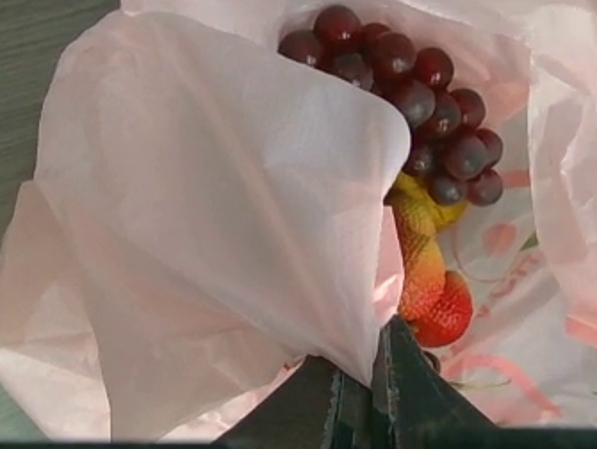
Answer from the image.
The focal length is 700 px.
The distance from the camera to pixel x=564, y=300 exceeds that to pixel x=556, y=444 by 11.4 inches.
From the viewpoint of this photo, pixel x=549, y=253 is 11.2 inches away.
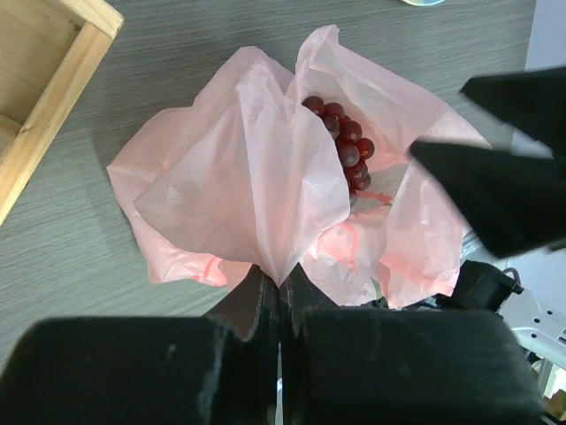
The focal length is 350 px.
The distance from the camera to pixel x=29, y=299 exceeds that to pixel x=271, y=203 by 6.4 inches.
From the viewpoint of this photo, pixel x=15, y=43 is 9.1 inches away.
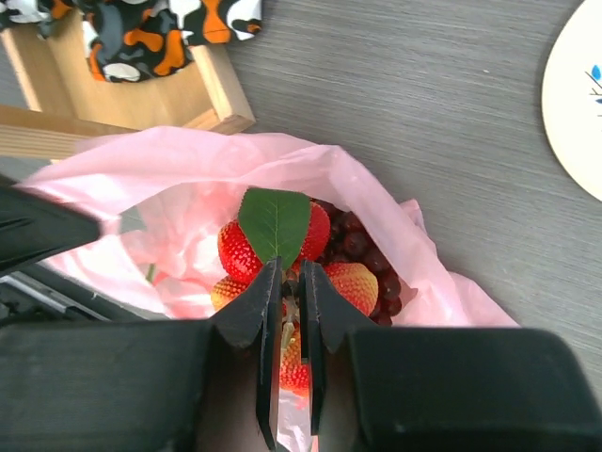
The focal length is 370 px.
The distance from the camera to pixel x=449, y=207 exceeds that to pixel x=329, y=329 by 10.2 inches.
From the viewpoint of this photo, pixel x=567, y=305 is 12.4 inches away.
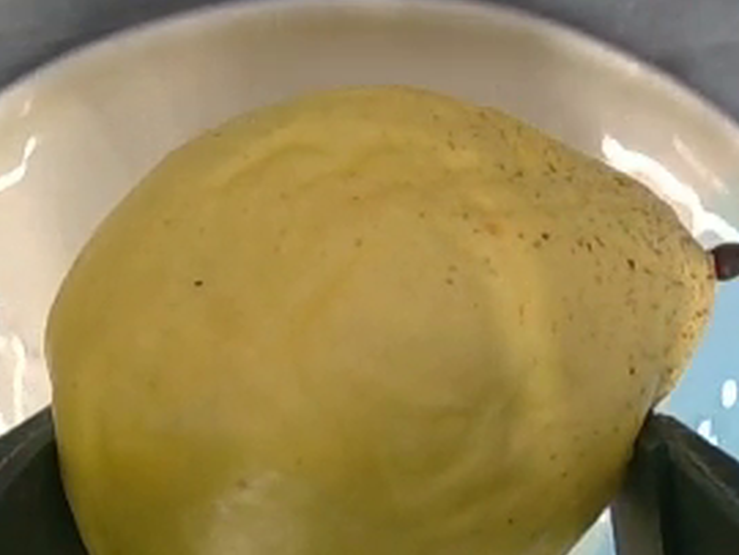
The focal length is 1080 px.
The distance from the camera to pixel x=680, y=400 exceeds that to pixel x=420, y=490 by 3.0 inches.
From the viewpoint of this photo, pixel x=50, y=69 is 6.5 inches away.
